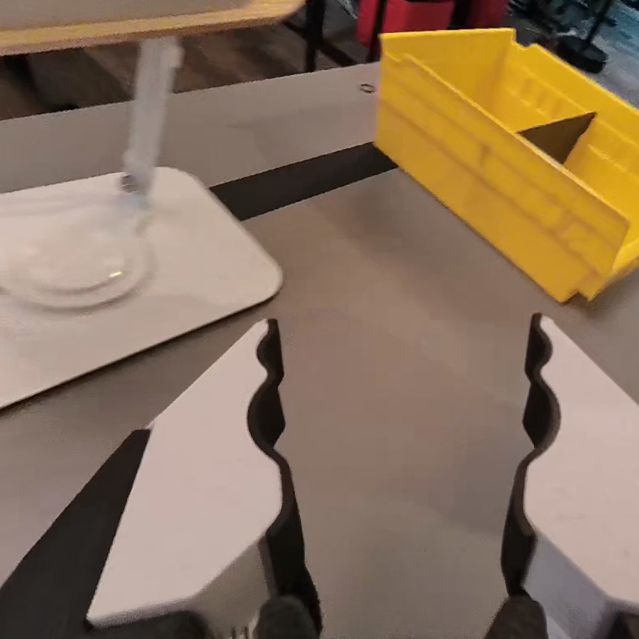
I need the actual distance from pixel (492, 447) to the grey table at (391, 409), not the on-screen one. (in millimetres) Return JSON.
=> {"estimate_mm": 73}
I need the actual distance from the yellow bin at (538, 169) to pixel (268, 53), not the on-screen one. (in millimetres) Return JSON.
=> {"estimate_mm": 2226}
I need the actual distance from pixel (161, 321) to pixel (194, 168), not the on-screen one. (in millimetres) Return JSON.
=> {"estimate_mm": 177}
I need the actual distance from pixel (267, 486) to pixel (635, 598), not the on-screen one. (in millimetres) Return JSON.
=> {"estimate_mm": 57}
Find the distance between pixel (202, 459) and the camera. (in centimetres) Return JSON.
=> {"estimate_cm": 8.5}
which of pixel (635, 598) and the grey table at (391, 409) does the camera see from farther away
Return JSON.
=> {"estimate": "grey table at (391, 409)"}
